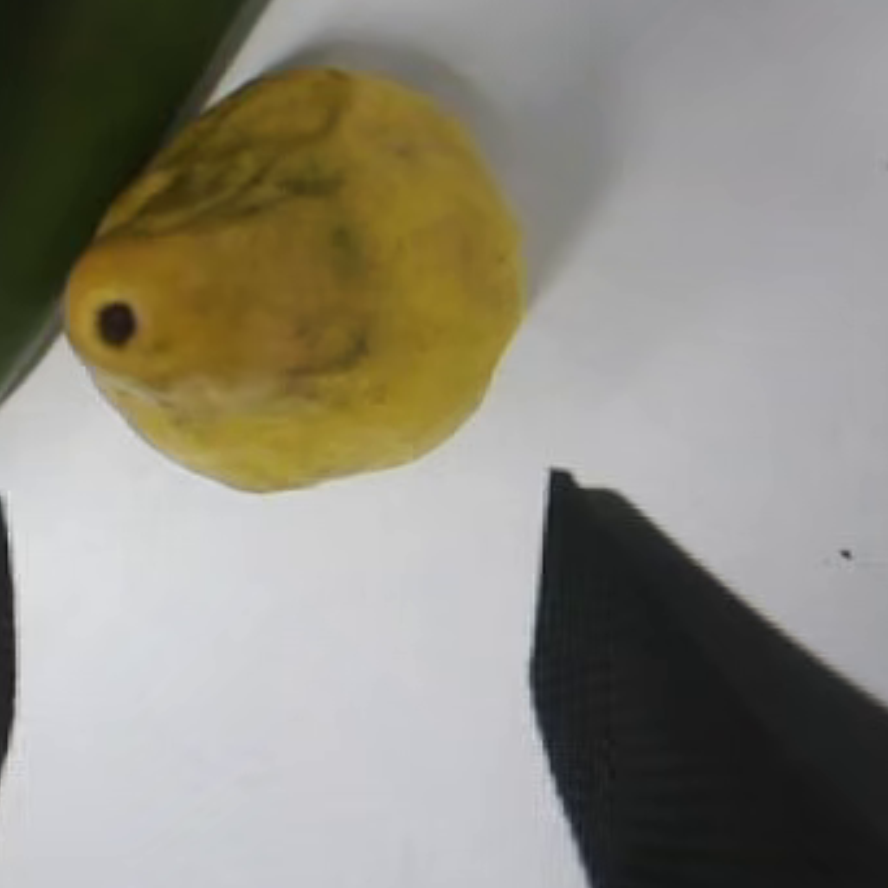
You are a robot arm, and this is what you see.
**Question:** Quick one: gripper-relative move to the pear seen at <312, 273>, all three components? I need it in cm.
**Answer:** right: 0.6 / up: 0.8 / forward: 5.8

